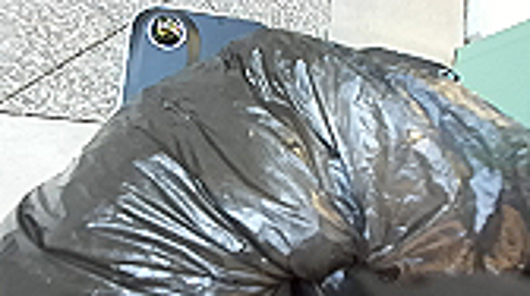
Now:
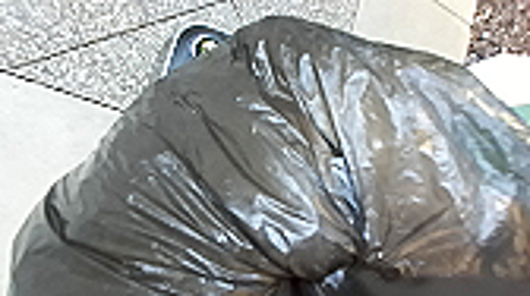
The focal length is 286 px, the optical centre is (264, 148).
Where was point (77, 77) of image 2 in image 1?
[58, 100]
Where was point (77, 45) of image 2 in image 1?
[51, 69]
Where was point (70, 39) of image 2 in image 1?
[43, 64]
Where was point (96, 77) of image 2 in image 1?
[77, 96]
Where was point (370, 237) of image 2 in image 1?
moved
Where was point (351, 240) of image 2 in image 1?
moved
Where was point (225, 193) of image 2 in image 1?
moved
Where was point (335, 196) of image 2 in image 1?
moved
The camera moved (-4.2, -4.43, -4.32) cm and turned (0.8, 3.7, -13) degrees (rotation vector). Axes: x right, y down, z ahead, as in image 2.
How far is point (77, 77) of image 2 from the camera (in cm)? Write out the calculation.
In image 1: (58, 100)
Lens distortion: small
Corrected for the turn = (58, 100) rotated by (-0.8, -3.7, 13) degrees = (46, 53)
Shift in x = 46 − 77 = -31 px
Pixels from centre = 46 − 264 = -218 px
Depth = (focal length × move right − pixels from centre × move ahead) / shift = (286 × (-4.2) − (-218) × (-4.32)) / (-31) = (-1201.2 − 941.76) / (-31) = -2142.96 / (-31) = 69.1 cm
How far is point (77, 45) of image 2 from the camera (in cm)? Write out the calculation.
In image 1: (51, 69)
Lens distortion: small
Corrected for the turn = (51, 69) rotated by (-0.8, -3.7, 13) degrees = (47, 19)
Shift in x = 47 − 77 = -30 px
Pixels from centre = 47 − 264 = -217 px
Depth = (focal length × move right − pixels from centre × move ahead) / shift = (286 × (-4.2) − (-217) × (-4.32)) / (-30) = (-1201.2 − 937.44) / (-30) = -2138.64 / (-30) = 71.3 cm
